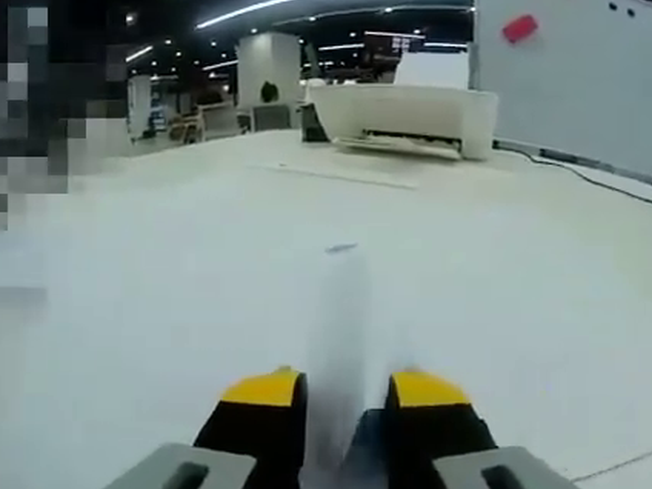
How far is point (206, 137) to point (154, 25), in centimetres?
Approximately 257.7 centimetres

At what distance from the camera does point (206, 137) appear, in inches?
Approximately 137.7 inches

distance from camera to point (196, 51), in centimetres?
Approximately 432.4 centimetres

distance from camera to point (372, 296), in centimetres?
Approximately 17.8 centimetres

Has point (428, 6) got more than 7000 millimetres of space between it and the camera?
No

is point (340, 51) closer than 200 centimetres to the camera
No

